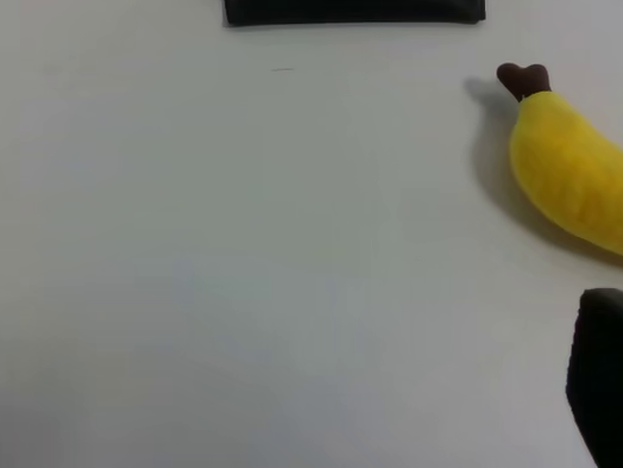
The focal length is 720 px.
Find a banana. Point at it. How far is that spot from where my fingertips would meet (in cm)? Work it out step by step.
Where the fingertips would meet: at (274, 352), depth ≈ 12.0 cm
Banana: at (570, 169), depth ≈ 36.6 cm
Ahead = object depth - fingertip depth = 36.6 - 12.0 = 24.6 cm
Right of the fingertips ≈ 15.5 cm
Down from the fingertips ≈ -3.5 cm
Total distance = sqrt(ahead^2 + right^2 + down^2) = sqrt(24.6^2 + 15.5^2 + (-3.5)^2) = 29.3 cm
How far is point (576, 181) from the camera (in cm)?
36.4
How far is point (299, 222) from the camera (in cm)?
39.9
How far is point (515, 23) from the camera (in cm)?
46.8
